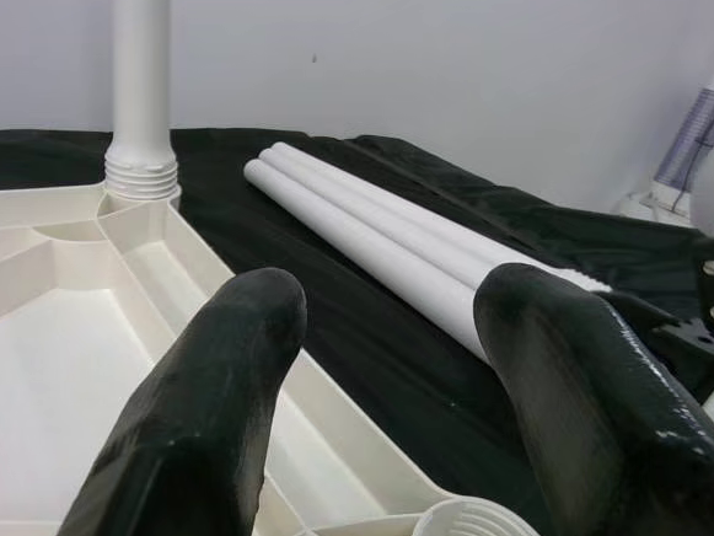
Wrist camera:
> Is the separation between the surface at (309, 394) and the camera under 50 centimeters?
Yes.
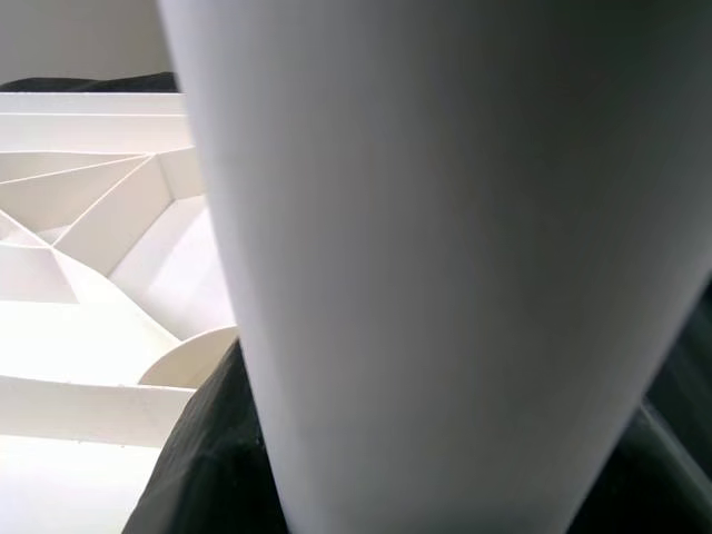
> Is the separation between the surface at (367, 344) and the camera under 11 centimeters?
Yes.
